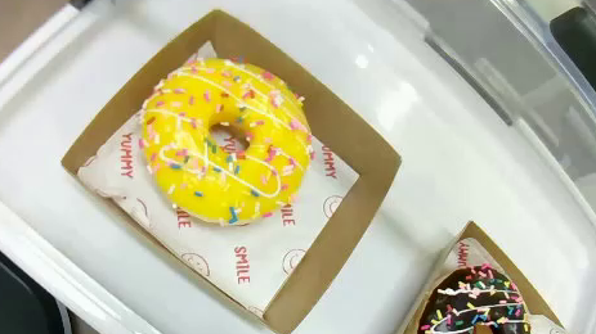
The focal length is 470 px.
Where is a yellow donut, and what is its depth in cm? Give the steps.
Pixel: (222, 188)
Endpoints: (144, 103), (301, 177)
Size in the image = sqrt((301 - 144)^2 + (177 - 103)^2) = 174 px
Real size ≈ 9.0 cm
Depth = focal length * real size / size in the image = 470 * 9.0 / 174 = 24.3 cm
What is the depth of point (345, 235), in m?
0.257
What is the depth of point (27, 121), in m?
0.238
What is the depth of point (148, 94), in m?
0.250
